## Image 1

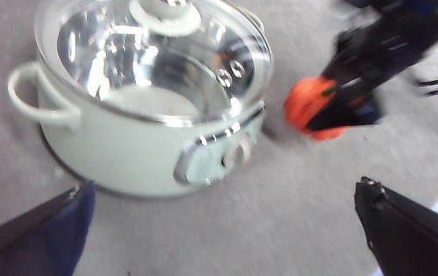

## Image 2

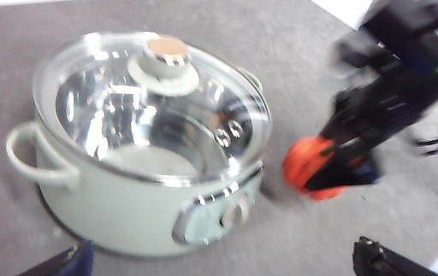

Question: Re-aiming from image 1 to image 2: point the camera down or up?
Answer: up

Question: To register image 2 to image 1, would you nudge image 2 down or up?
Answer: up

